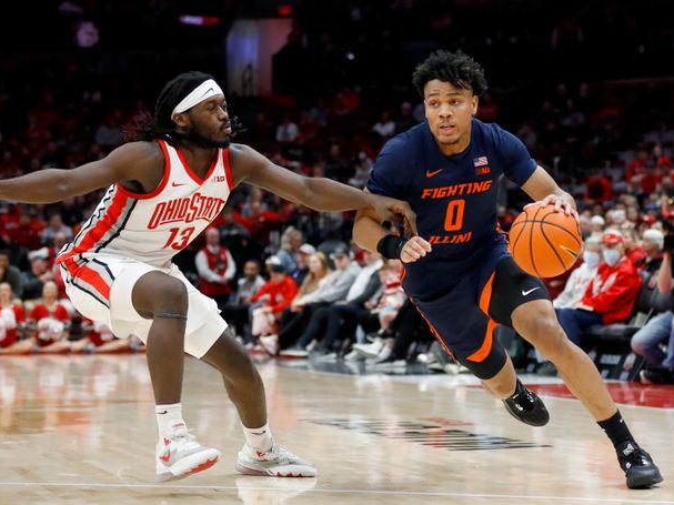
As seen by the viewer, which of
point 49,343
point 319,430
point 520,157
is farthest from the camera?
point 49,343

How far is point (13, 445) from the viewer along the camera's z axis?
653cm

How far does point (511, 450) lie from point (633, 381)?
5360 millimetres

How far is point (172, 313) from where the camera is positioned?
498 centimetres

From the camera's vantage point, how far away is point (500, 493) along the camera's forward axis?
4929mm

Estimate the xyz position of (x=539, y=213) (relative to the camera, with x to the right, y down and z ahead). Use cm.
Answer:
(90, -17, 537)

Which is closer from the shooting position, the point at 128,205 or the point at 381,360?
the point at 128,205

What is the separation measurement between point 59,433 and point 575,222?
3.48m

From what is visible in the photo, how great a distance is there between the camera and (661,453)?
20.6 ft

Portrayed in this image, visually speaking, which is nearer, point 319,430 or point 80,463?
point 80,463

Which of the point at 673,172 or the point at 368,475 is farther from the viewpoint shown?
the point at 673,172

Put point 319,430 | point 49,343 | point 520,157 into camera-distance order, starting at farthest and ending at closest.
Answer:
point 49,343
point 319,430
point 520,157

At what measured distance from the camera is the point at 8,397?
31.8 ft

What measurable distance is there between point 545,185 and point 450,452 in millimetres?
1530

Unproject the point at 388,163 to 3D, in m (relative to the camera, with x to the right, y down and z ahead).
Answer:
(0.24, -0.41, 5.61)

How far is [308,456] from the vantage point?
6183 millimetres

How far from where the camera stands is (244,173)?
5.48 meters

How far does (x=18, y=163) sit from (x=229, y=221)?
307 inches

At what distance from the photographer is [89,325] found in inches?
673

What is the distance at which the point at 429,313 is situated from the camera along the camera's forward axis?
5932 millimetres

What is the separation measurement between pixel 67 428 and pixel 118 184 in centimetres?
268

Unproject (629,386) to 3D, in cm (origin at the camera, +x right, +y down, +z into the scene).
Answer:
(263, 121, 1083)

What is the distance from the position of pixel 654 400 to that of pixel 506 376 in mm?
3771
